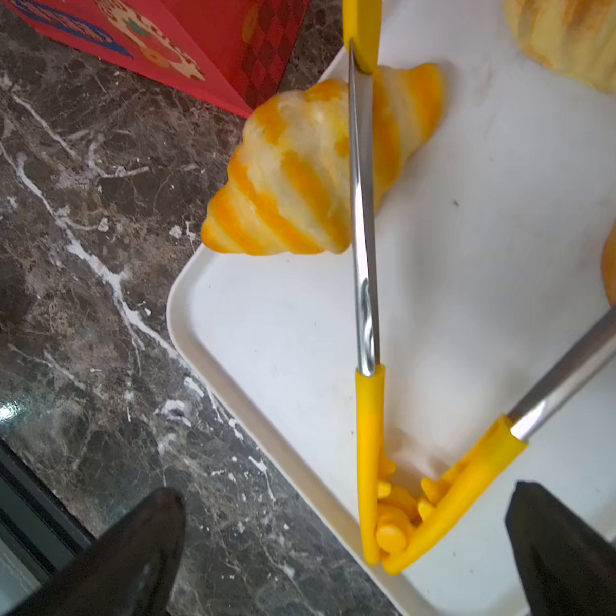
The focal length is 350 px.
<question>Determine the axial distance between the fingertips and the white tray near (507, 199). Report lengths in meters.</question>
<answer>0.134 m.</answer>
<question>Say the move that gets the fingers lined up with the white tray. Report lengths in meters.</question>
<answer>0.088 m to the right, 0.052 m up.</answer>
